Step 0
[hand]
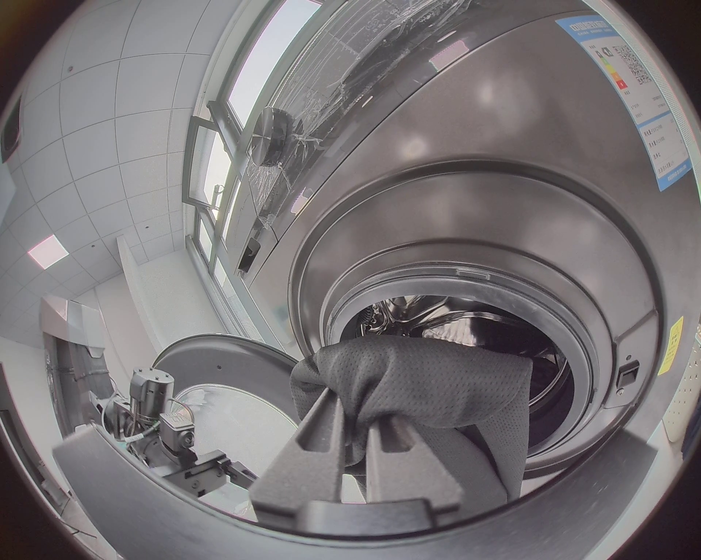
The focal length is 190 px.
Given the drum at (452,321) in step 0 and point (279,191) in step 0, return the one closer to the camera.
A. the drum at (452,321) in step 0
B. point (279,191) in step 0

B

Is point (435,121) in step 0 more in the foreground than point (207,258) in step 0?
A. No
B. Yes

B

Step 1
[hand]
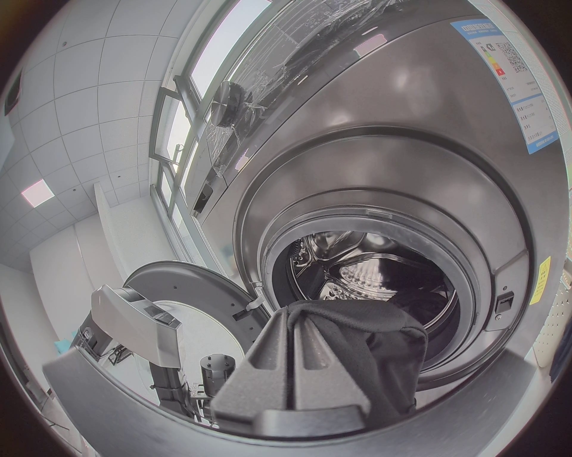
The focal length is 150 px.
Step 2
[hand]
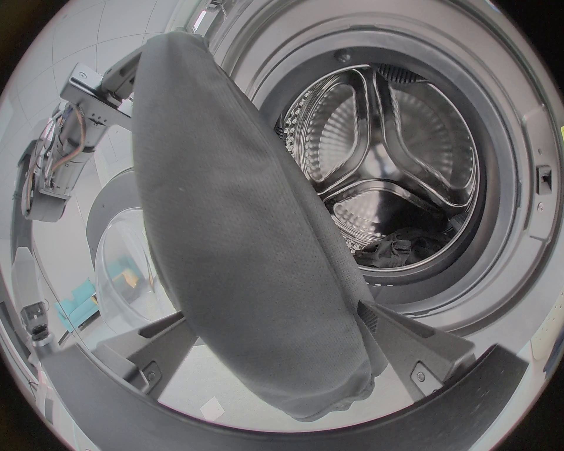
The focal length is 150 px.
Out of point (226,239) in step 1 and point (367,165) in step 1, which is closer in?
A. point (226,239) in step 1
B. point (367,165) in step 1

B

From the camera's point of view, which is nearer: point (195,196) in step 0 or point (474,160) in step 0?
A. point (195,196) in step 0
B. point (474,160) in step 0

B

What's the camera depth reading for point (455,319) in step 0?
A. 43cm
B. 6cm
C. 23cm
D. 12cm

A

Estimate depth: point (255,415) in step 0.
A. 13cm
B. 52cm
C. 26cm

C

